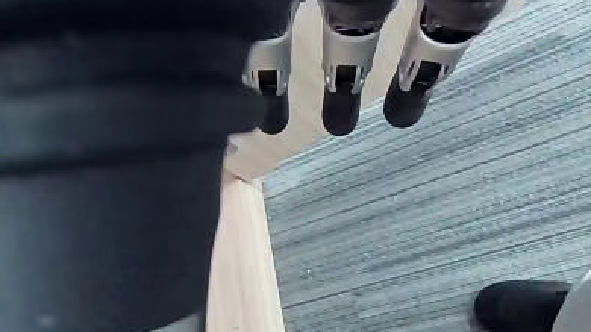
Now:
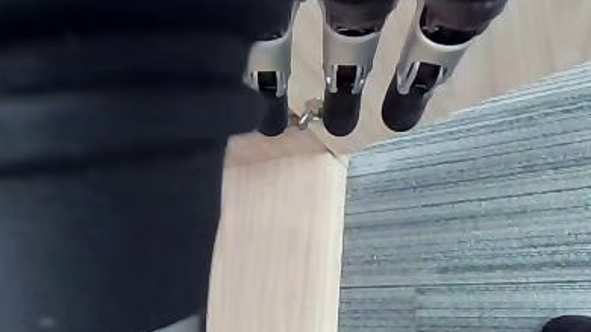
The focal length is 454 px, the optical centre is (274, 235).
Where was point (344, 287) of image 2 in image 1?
[286, 307]
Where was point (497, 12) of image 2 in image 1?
on the gripper
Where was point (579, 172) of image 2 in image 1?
[472, 150]
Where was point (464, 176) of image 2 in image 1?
[372, 175]
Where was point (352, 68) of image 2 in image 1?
on the gripper
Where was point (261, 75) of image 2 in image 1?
on the gripper
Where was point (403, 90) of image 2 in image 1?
on the gripper
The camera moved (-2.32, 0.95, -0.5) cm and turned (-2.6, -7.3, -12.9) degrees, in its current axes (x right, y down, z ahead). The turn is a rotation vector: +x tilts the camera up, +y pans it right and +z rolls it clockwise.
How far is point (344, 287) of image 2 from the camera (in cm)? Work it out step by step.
In image 1: (286, 307)
Lens distortion: small
Without the rotation = (286, 307) rotated by (2.6, 7.3, 12.9) degrees = (329, 294)
Parallax in x = 329 - 344 = -15 px
Pixels from centre = 329 - 274 = 55 px
Depth = (focal length * move right - pixels from centre * move ahead) / parallax = (454 * (-2.32) - 55 * (-0.5)) / (-15) = (-1053.28 - (-27.5)) / (-15) = -1025.78 / (-15) = 68.4 cm
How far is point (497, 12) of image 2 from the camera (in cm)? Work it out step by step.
In image 1: it moves with the camera, so can't triangulate
Depth ~ 10.5 cm
